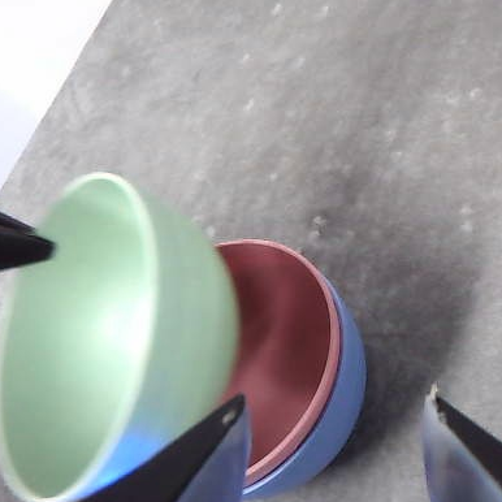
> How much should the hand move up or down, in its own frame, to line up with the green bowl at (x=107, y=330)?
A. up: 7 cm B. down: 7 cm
B
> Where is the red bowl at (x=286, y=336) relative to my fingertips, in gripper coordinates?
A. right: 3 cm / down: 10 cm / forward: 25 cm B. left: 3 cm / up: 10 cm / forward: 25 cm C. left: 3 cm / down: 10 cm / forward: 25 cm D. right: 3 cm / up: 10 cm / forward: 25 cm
C
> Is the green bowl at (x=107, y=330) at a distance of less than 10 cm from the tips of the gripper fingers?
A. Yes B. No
B
